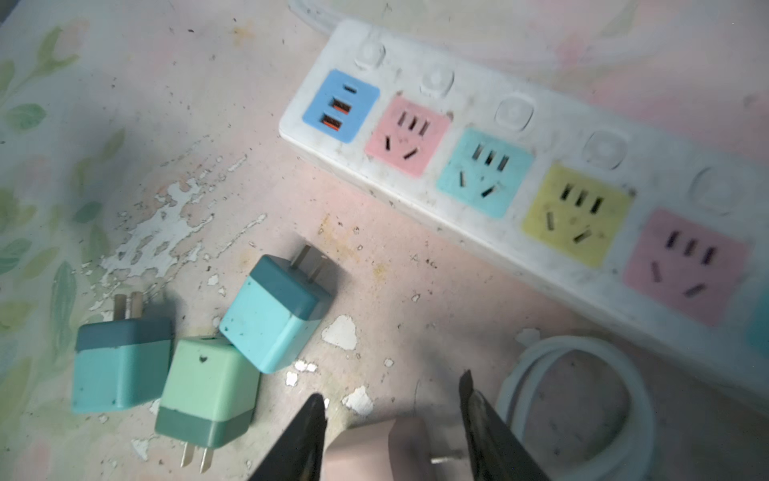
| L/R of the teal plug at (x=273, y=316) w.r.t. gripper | left |
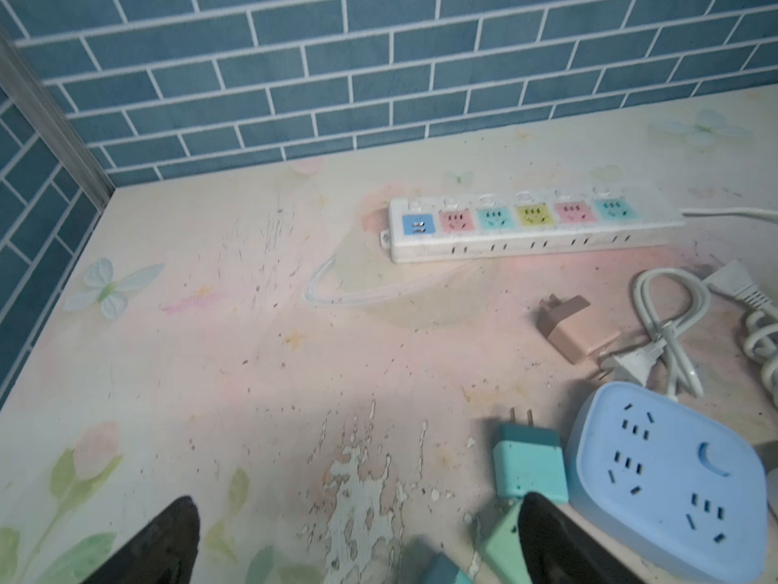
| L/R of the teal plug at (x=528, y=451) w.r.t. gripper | right |
